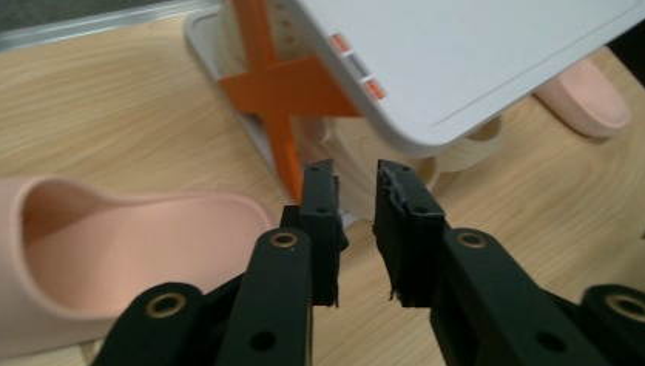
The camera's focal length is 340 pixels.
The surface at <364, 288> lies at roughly 28.3 cm from the camera.
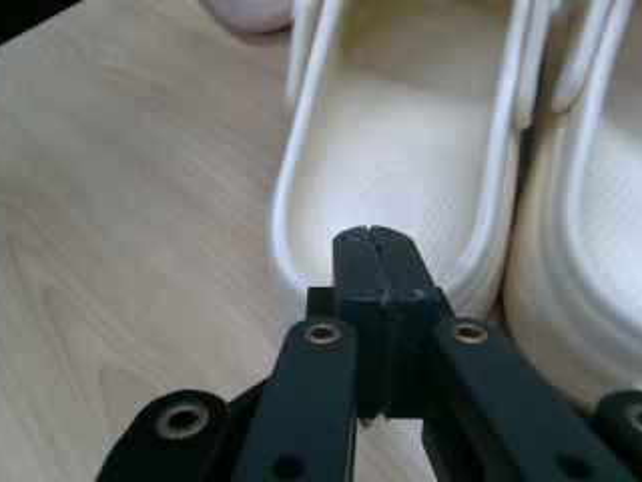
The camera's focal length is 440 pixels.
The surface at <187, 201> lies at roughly 23.0 cm from the camera.
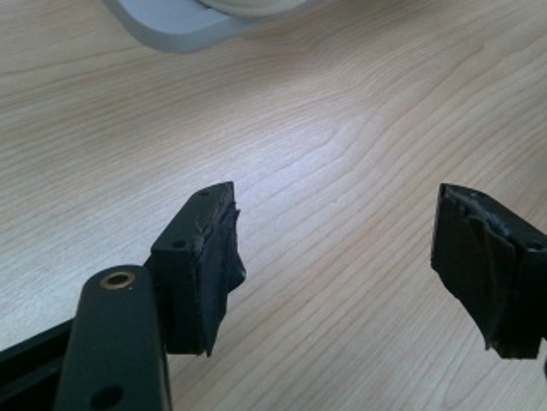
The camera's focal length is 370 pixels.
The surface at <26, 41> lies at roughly 16.5 cm from the camera.
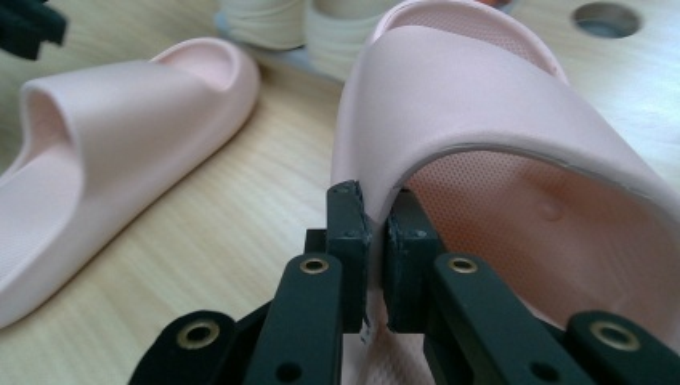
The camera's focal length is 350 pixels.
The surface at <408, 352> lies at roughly 10.5 cm from the camera.
